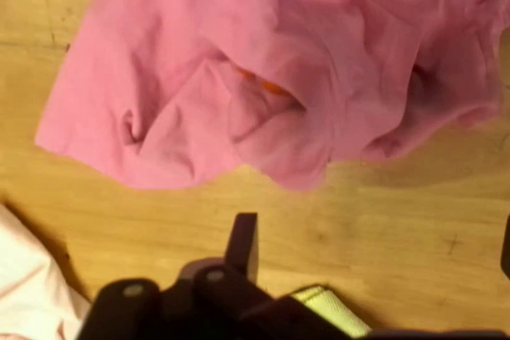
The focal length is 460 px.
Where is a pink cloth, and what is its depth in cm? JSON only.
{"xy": [361, 21], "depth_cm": 24.1}
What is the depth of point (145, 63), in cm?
28.9
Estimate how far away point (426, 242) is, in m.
0.323
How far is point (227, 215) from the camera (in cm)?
33.1
